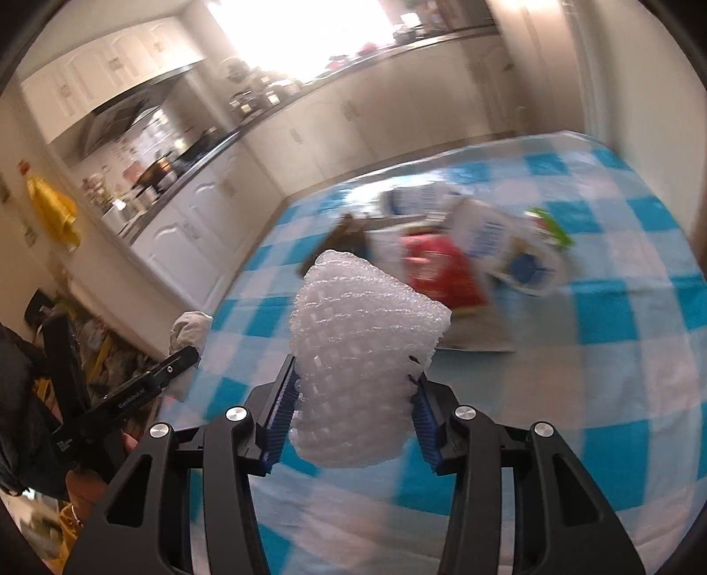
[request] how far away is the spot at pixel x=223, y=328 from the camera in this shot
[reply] 34.7 centimeters
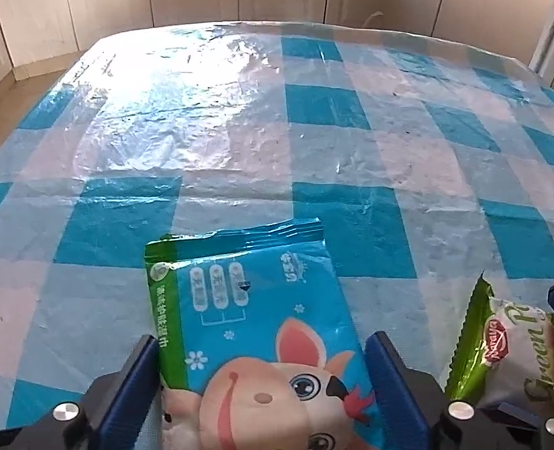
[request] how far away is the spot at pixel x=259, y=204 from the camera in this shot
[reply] 17.1 centimeters
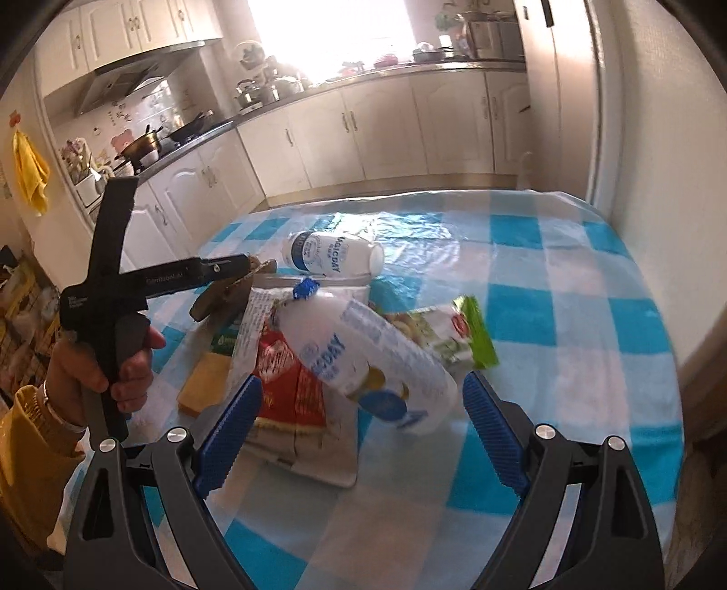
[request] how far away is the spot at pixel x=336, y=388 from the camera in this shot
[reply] 12.7 centimeters
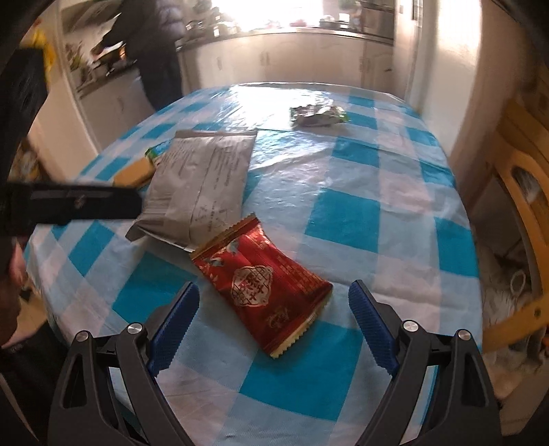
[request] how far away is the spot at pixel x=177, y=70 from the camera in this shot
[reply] 109.8 centimeters
